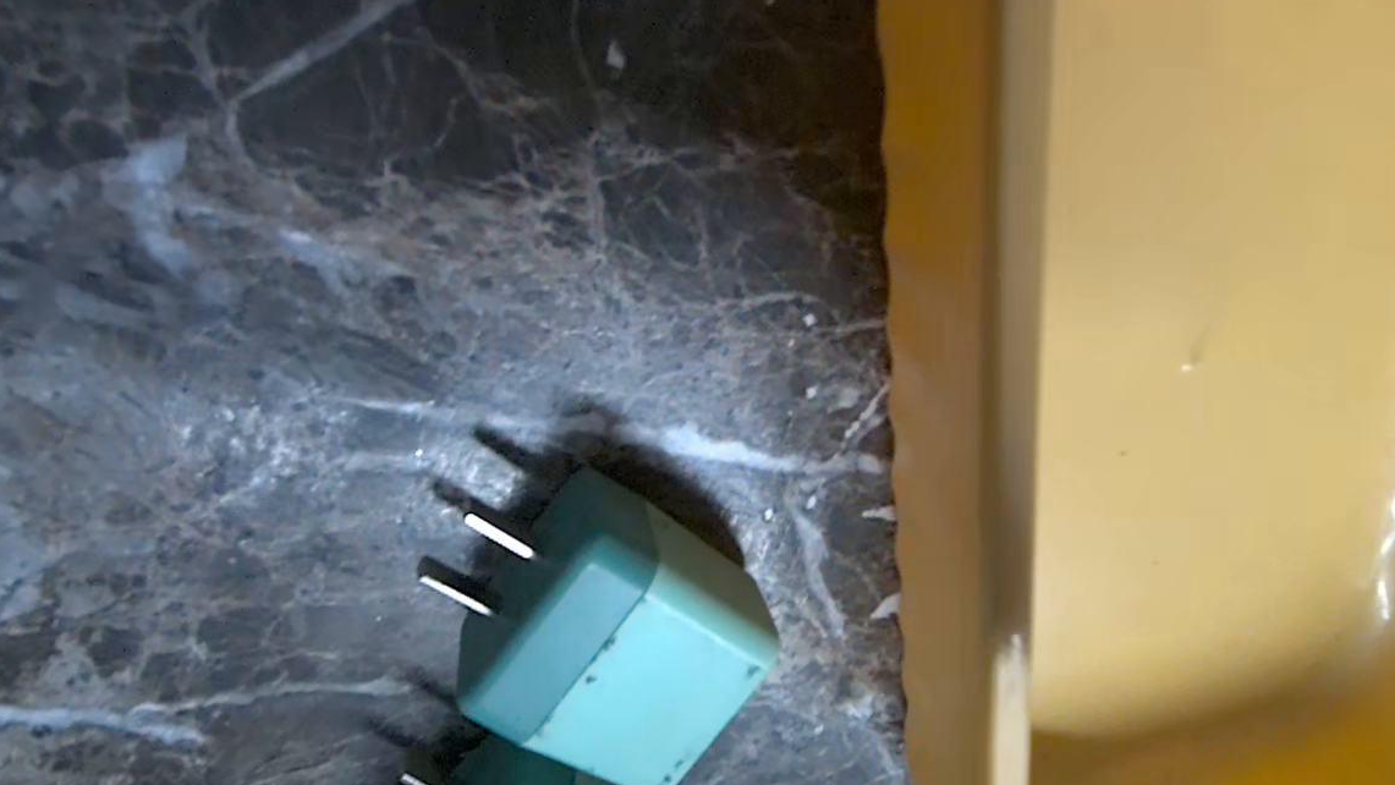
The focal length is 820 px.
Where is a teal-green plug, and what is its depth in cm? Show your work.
Pixel: (616, 647)
Edges: (500, 568), (724, 726)
Apparent size = √((724 - 500)² + (726 - 568)²) = 274 px
True size ≈ 4.9 cm
Depth = focal length · true size / apparent size = 820 · 4.9 / 274 = 14.7 cm
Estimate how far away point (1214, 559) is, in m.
0.198
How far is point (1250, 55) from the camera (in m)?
0.158
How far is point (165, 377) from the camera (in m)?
0.135
